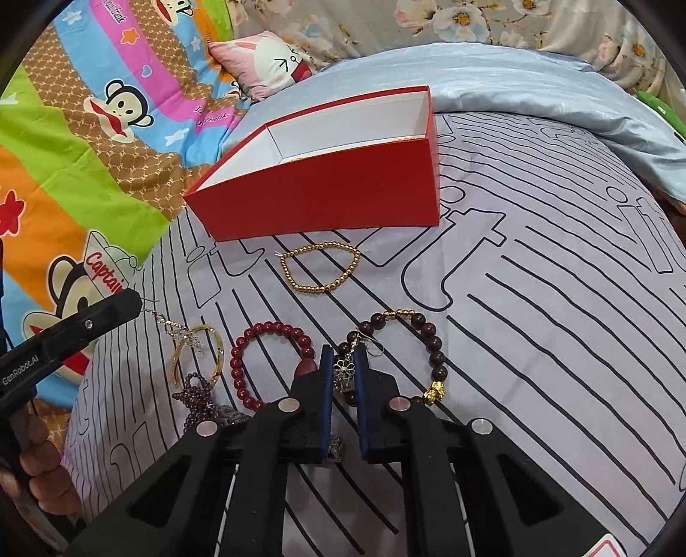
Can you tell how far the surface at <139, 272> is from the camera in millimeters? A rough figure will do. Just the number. 296
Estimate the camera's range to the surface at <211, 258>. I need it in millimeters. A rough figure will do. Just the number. 248
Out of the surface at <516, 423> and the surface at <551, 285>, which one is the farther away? surface at <551, 285>
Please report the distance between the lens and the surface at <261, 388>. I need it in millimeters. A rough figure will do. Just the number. 146
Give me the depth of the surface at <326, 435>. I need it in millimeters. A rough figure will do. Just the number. 69
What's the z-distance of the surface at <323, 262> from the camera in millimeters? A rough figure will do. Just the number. 190
